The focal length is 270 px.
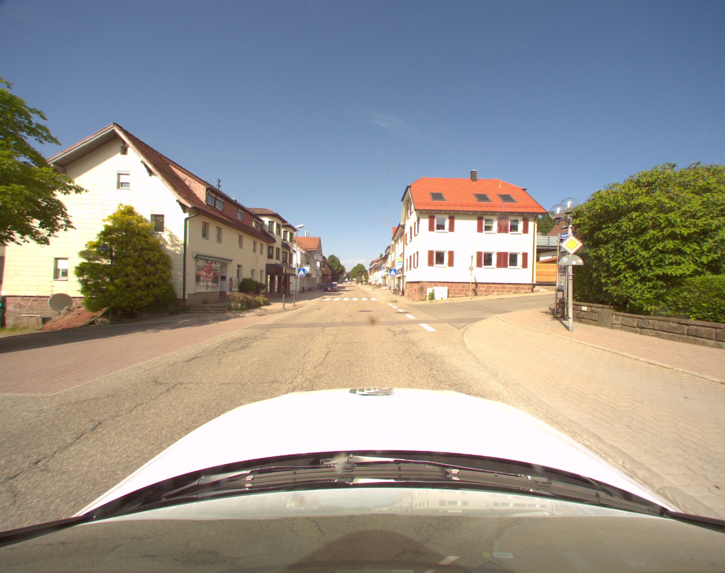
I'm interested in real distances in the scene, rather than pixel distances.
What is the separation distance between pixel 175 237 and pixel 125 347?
1130cm

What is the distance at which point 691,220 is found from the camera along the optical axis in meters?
6.28

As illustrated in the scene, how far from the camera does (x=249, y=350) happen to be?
6281mm

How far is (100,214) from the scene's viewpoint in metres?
16.0

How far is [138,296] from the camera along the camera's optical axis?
14552 mm

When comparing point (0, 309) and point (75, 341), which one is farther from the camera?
point (0, 309)

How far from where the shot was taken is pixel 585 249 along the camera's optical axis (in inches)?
343

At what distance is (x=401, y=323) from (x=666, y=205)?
25.3 feet

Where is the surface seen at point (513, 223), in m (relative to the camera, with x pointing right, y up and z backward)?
(12.20, 5.11, -22.72)

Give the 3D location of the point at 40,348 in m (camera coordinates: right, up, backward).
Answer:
(-8.85, -1.69, -7.34)

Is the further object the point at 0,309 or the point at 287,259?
the point at 287,259

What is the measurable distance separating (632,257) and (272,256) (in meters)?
31.1

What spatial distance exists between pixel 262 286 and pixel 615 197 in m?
23.9

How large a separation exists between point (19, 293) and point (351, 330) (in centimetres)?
2096

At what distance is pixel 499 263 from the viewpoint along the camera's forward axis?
73.2 ft

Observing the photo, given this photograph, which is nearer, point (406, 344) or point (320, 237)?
point (406, 344)

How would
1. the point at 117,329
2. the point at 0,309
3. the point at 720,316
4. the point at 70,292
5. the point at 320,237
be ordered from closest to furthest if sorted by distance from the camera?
the point at 720,316, the point at 117,329, the point at 70,292, the point at 0,309, the point at 320,237

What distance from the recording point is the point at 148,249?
15337mm

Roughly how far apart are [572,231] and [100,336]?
16948mm

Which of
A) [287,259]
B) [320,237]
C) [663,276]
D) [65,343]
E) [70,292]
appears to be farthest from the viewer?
[320,237]

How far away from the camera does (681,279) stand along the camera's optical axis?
6663 mm

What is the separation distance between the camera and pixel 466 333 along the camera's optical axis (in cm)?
779

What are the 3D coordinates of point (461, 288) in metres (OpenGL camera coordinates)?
(7.81, -0.25, -22.53)
